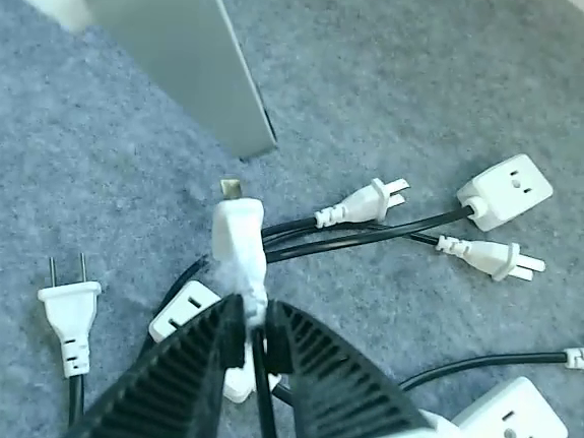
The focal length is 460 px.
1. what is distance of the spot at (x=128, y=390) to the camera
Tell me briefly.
The depth is 3.5 inches.
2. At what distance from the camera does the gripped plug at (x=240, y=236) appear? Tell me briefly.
That's 5.3 inches.
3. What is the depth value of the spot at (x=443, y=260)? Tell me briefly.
It's about 9.6 inches away.
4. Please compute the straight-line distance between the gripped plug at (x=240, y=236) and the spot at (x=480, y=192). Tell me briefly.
Around 6.3 inches.
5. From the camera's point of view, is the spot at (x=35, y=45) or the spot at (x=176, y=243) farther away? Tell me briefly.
Farther: the spot at (x=35, y=45)
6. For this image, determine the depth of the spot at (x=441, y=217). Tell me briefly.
Estimated at 9.2 inches.
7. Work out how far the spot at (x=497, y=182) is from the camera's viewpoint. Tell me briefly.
Estimated at 9.8 inches.
